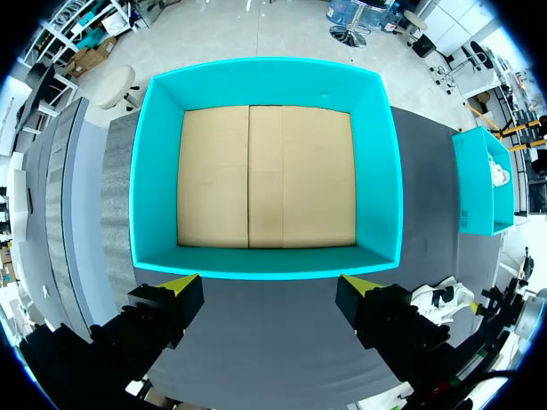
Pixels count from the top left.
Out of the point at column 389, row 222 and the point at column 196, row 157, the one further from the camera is the point at column 196, row 157.
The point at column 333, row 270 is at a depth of 209 millimetres.
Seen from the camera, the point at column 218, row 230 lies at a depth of 337 millimetres.
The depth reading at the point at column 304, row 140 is 344 millimetres.
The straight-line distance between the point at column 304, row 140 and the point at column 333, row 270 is 245 millimetres.
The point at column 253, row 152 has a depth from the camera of 343 millimetres.
